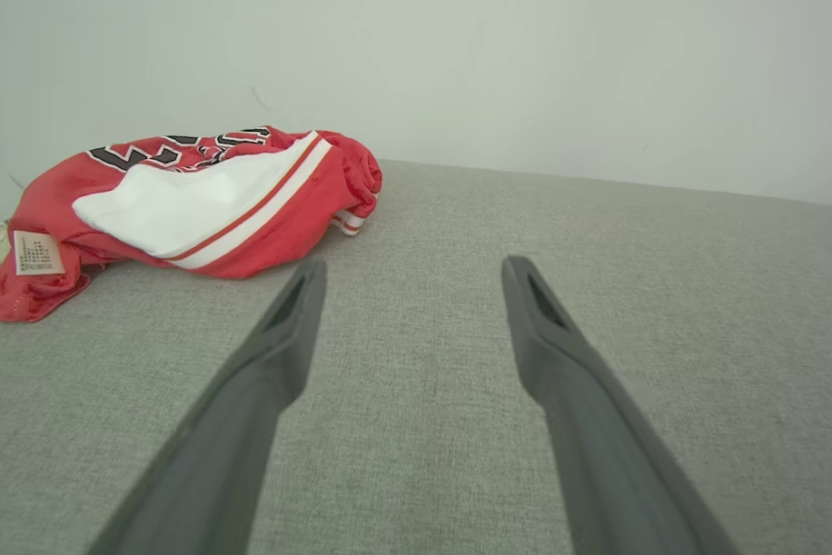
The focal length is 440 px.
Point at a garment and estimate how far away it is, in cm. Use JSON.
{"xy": [212, 205], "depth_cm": 27.4}
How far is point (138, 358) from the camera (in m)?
0.222
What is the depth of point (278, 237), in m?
0.268
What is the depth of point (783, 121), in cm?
57.7
